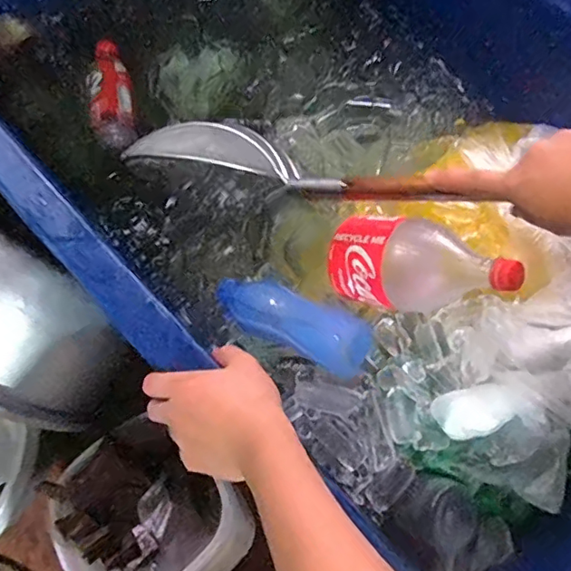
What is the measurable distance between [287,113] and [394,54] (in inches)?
6.48

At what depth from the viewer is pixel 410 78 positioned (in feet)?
2.38

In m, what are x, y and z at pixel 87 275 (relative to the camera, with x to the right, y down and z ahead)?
(-0.187, -0.010, 0.512)

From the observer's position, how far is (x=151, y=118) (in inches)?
29.04

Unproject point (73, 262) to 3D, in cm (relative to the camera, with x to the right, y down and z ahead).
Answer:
(-20.0, -2.2, 51.3)

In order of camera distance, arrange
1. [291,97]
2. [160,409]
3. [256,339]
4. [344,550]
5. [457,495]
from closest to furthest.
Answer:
1. [344,550]
2. [160,409]
3. [457,495]
4. [256,339]
5. [291,97]

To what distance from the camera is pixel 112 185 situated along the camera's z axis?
28.39 inches

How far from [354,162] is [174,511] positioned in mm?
536

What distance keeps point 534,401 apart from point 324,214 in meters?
0.33

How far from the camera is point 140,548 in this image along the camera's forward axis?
2.366 feet

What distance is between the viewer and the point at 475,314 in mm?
638

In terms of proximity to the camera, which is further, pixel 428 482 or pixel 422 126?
pixel 422 126

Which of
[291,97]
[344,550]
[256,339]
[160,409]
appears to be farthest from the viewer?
[291,97]

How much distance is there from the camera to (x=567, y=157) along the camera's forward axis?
1.195 feet

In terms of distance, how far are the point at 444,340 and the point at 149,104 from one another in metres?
0.50

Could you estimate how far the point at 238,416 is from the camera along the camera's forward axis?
426mm

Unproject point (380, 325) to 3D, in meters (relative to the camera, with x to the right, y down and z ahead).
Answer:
(0.113, 0.048, 0.645)

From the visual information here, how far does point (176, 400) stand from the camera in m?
0.45

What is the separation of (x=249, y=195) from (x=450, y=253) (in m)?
0.29

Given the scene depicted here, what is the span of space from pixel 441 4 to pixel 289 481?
0.61 m

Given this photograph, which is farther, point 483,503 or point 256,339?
point 256,339

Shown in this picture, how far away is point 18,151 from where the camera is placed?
21.30 inches

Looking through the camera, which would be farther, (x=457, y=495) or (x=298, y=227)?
(x=298, y=227)
